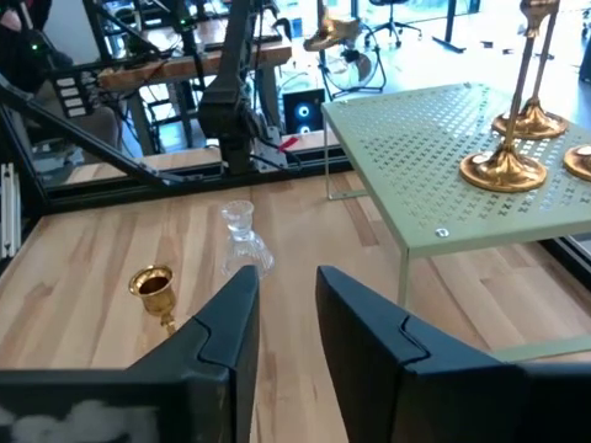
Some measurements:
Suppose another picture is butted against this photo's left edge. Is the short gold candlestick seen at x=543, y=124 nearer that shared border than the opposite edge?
no
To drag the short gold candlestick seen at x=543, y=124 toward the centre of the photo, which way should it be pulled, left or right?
left
